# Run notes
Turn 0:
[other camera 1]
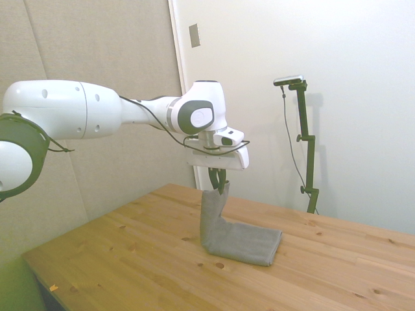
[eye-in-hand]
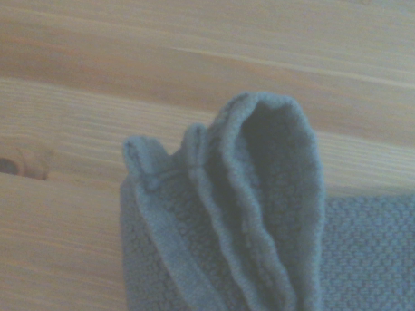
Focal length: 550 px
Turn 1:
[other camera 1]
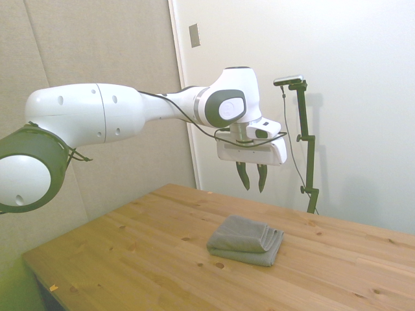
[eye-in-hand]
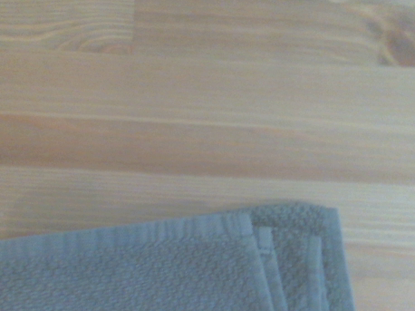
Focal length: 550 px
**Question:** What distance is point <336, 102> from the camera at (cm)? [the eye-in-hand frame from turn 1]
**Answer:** Its depth is about 36.5 centimeters.

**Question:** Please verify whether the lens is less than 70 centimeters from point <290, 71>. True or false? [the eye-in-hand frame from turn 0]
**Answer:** true

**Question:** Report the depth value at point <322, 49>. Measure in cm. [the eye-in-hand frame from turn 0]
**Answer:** 33.5 centimeters from the camera.

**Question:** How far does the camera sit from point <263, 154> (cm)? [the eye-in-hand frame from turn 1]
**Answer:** Looks like 35.6 centimeters.

